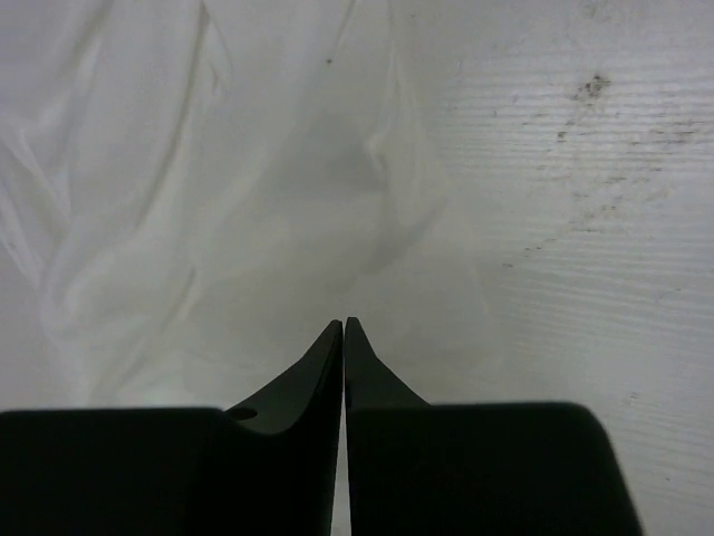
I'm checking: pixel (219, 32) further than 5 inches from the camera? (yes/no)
yes
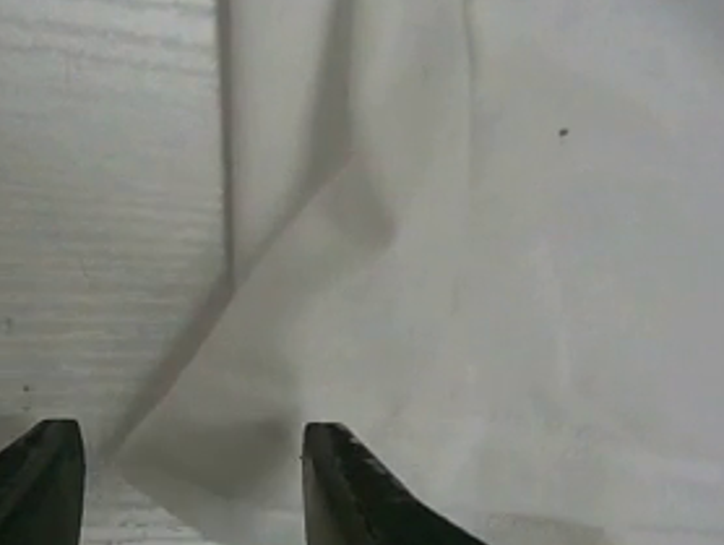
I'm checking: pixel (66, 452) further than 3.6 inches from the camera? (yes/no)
yes
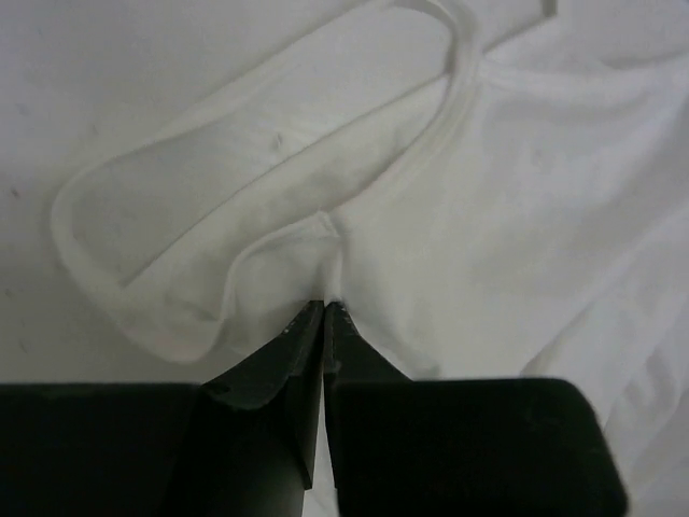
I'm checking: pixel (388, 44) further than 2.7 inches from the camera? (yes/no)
yes
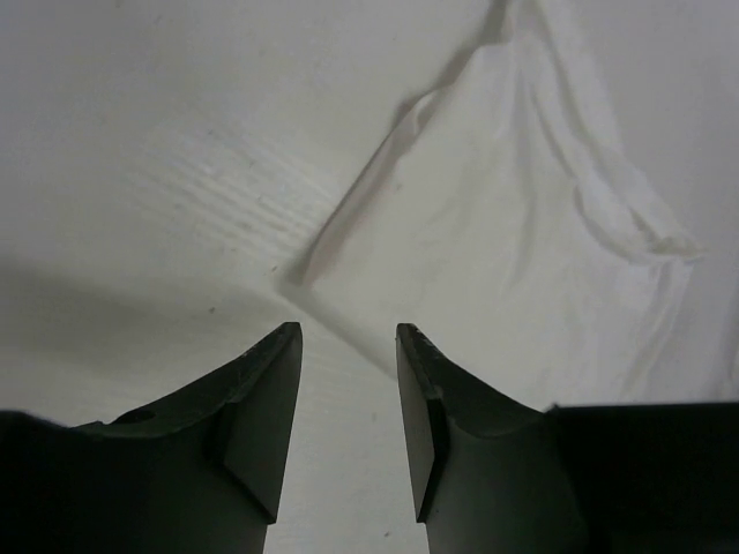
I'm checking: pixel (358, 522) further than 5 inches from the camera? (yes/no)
yes
